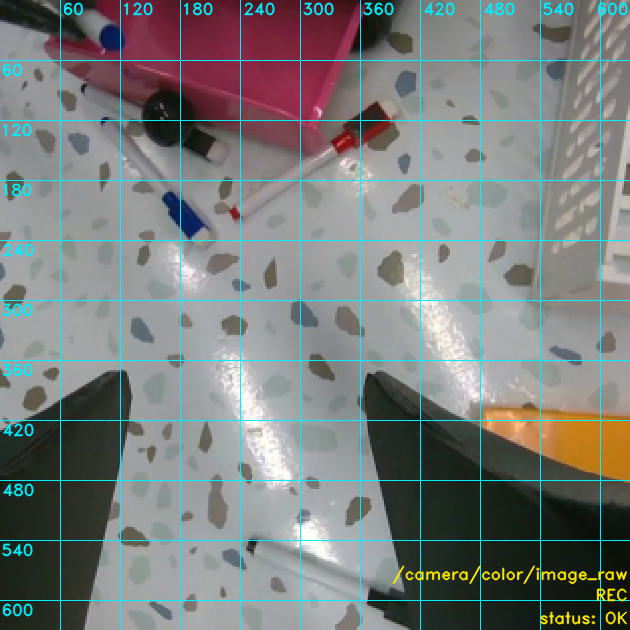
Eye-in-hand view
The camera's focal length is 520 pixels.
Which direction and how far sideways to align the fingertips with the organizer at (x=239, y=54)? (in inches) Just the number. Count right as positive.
-0.2
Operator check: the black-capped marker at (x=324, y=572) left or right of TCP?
right
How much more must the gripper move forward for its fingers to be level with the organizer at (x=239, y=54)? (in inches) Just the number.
9.3
